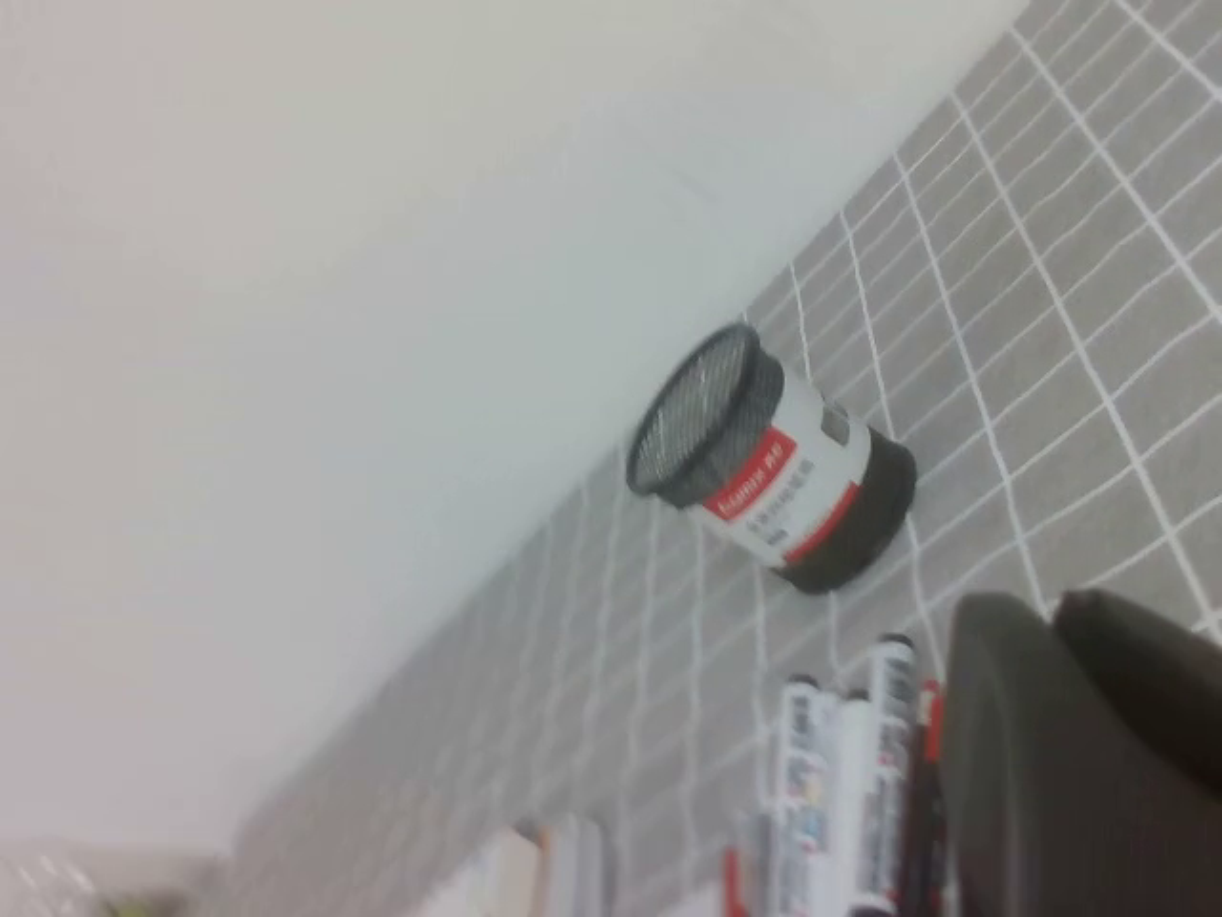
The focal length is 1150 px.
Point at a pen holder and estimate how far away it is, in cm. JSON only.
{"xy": [776, 470], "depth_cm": 48.2}
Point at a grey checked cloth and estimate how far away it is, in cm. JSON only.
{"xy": [1068, 308], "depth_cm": 48.0}
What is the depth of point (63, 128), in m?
0.77
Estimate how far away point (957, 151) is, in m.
0.65
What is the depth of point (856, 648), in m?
0.48
